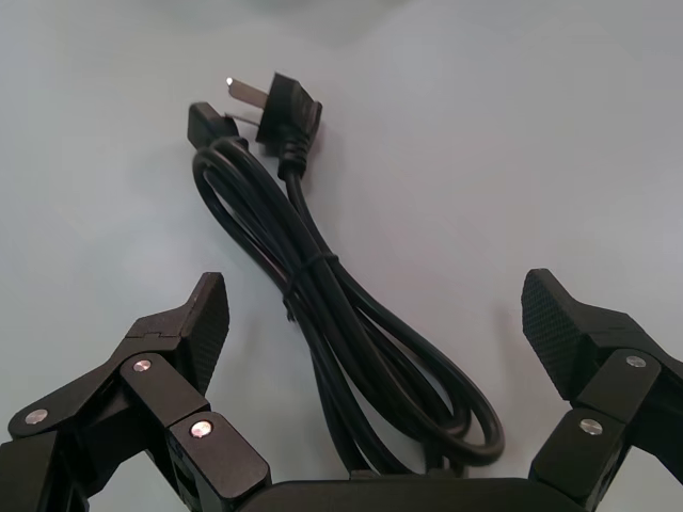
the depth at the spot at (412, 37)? 27.7 cm
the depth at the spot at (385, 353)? 17.9 cm
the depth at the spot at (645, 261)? 19.1 cm
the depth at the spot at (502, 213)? 21.2 cm
